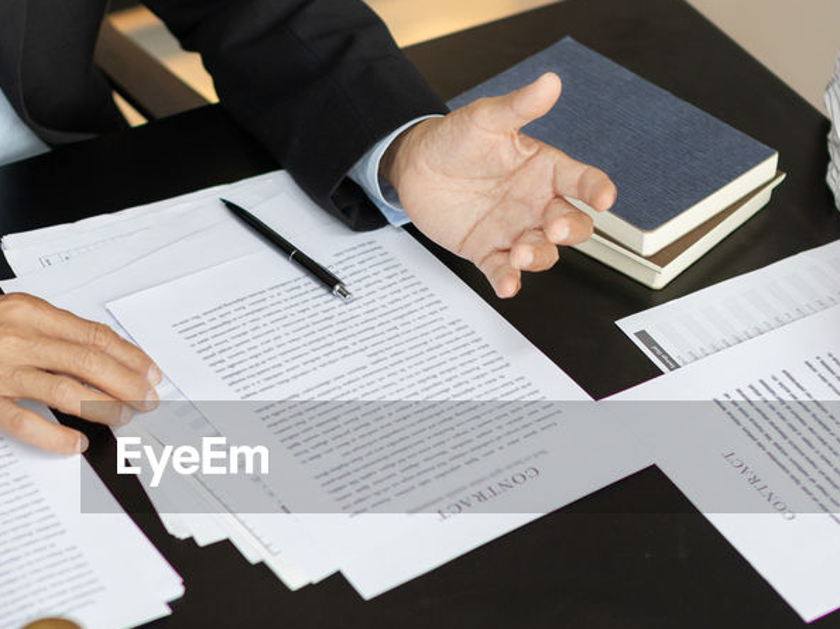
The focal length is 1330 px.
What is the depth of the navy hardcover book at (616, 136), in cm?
134.7
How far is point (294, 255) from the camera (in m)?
1.27
